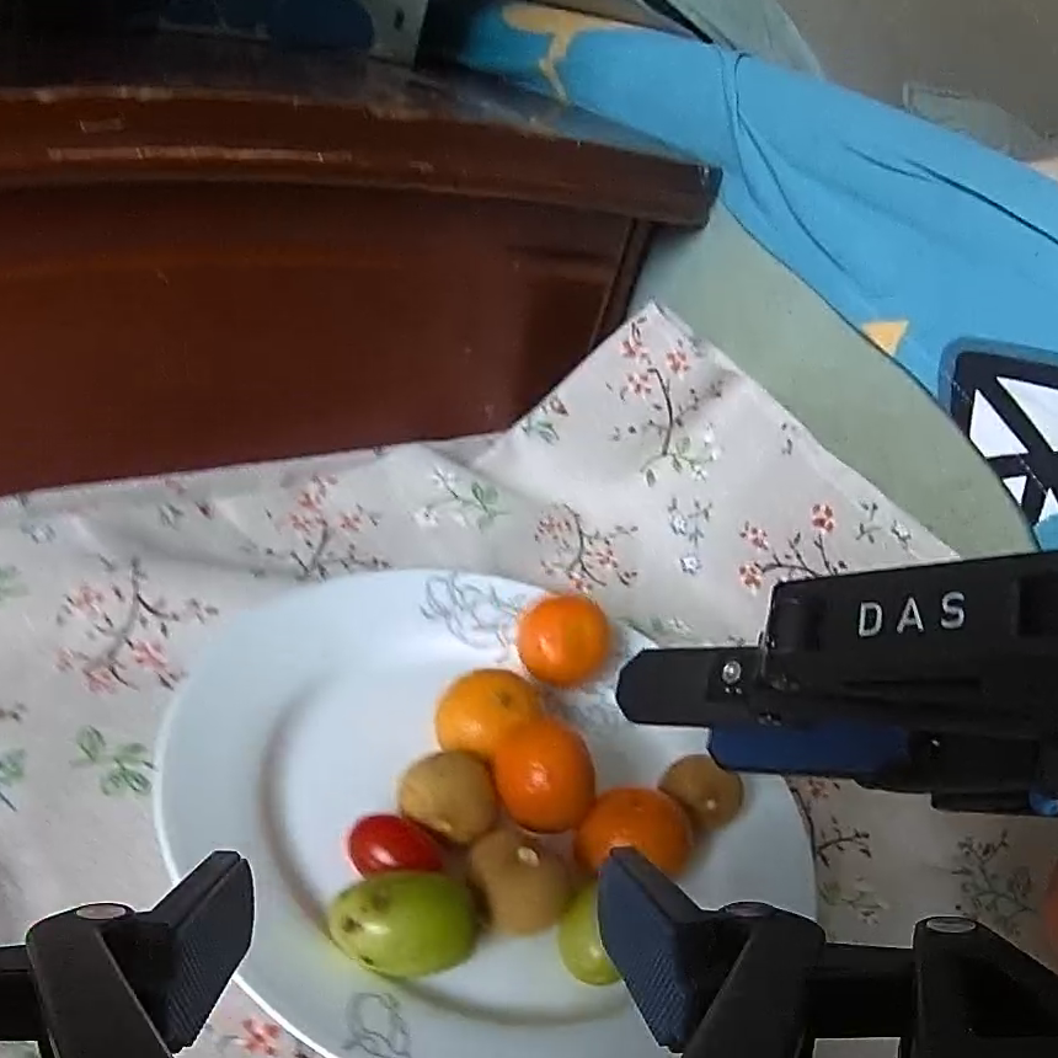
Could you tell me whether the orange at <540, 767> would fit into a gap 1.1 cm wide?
No

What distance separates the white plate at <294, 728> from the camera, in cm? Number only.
28.2

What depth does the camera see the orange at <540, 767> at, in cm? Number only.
24.8

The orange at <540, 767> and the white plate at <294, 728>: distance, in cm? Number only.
8.0

